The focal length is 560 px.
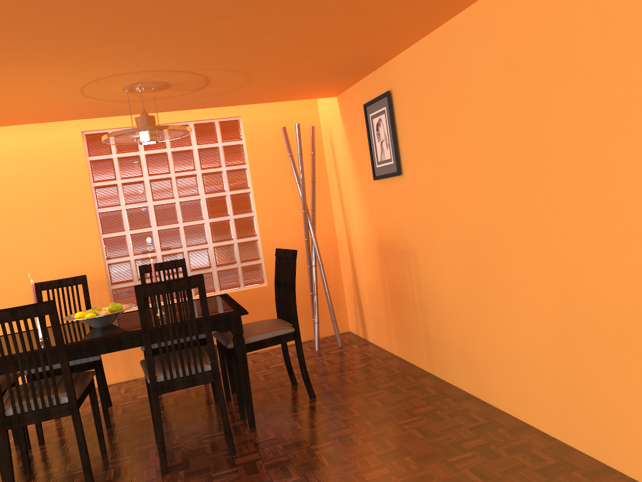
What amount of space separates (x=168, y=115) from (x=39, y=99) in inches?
47.9

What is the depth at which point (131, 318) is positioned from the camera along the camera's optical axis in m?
2.85

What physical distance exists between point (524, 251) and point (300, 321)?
7.61 feet

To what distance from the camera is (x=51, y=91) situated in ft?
8.52

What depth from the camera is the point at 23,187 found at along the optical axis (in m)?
3.61

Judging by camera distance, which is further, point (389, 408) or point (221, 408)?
point (389, 408)

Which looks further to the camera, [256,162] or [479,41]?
[256,162]

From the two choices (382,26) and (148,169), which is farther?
(148,169)

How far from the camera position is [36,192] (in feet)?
11.9

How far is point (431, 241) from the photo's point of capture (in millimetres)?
2841

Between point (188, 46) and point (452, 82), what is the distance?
1.13 meters

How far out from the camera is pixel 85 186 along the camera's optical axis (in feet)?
12.2

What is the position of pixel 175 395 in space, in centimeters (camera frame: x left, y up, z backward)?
(87, -93, -335)

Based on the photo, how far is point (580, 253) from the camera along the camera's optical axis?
1866mm

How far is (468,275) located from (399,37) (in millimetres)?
1132

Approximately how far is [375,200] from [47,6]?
7.12 ft

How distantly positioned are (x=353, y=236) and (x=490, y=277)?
1603 mm

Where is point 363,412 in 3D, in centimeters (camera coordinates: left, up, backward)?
(-20, -82, -268)

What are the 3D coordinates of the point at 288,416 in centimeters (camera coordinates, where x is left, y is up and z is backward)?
(16, -87, -276)

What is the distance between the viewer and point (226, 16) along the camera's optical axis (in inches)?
76.2

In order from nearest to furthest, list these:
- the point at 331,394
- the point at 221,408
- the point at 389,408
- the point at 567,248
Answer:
the point at 567,248
the point at 221,408
the point at 389,408
the point at 331,394

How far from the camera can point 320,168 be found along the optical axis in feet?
13.8

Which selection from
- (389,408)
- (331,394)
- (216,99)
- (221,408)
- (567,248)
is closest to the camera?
(567,248)
